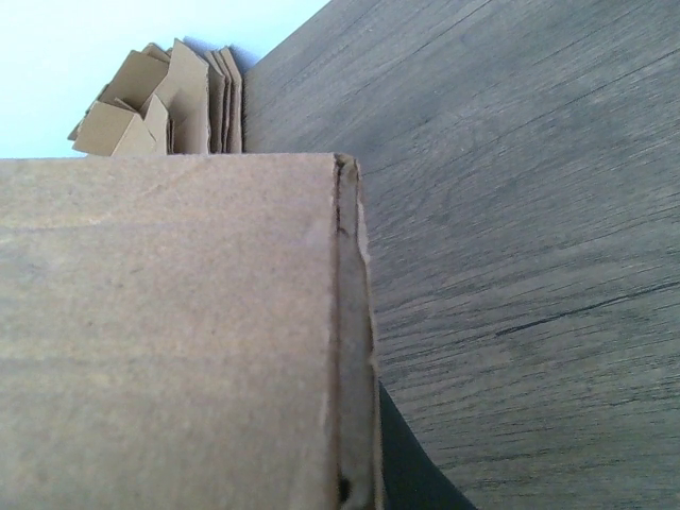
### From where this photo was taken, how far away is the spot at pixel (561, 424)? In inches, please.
I'd say 6.7 in.

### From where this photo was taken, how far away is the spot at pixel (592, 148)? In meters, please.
Around 0.205 m.

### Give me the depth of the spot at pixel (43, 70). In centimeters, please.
The camera is 52.6 cm from the spot at pixel (43, 70).

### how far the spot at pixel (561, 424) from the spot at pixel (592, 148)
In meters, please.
Just about 0.133 m.

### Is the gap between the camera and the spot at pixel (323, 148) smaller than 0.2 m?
Nope.

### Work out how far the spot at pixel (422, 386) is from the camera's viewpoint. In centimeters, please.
The spot at pixel (422, 386) sits about 21.4 cm away.

